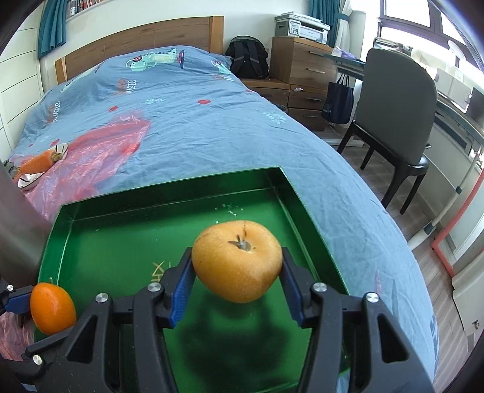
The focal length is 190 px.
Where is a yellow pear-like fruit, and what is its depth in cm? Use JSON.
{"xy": [237, 259], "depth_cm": 9.0}
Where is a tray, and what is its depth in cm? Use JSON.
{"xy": [120, 199], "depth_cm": 19.3}
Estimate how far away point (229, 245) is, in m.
0.095
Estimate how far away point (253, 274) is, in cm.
8.8
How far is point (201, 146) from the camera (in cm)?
30.4
